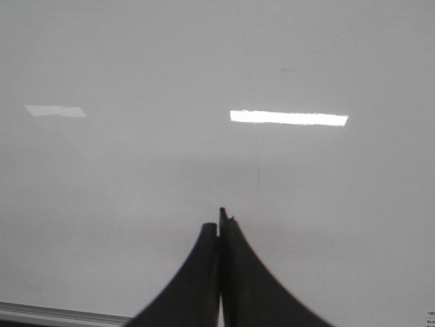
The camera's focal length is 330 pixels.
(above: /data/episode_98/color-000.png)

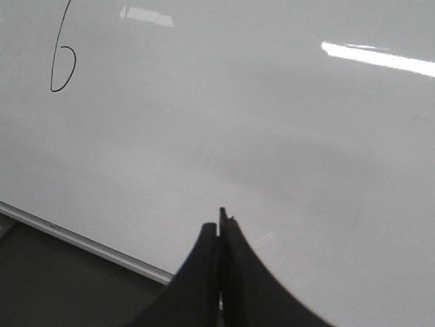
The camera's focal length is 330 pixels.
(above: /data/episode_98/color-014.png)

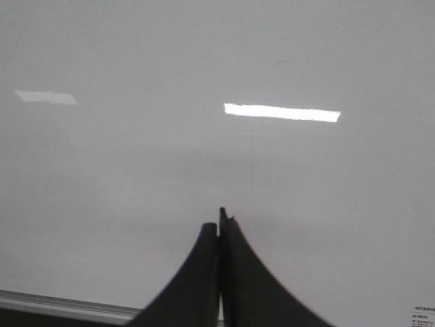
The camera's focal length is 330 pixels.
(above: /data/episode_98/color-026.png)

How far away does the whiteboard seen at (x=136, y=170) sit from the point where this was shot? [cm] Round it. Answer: 32 cm.
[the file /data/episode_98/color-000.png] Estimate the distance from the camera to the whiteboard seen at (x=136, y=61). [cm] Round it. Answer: 32 cm.
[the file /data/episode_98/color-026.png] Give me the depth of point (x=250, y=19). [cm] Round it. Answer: 30 cm.
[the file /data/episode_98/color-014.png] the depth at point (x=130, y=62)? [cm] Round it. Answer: 36 cm.
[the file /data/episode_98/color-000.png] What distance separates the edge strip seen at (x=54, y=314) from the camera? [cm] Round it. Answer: 34 cm.
